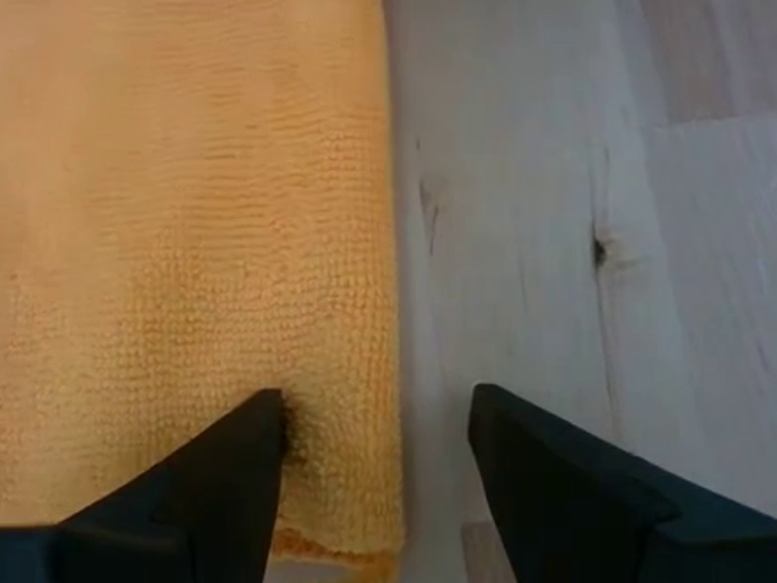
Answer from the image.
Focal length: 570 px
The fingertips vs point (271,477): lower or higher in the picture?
higher
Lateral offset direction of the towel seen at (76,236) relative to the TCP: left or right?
left
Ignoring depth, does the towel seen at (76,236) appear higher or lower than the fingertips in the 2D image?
higher
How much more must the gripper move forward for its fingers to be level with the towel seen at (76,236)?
2.6 cm
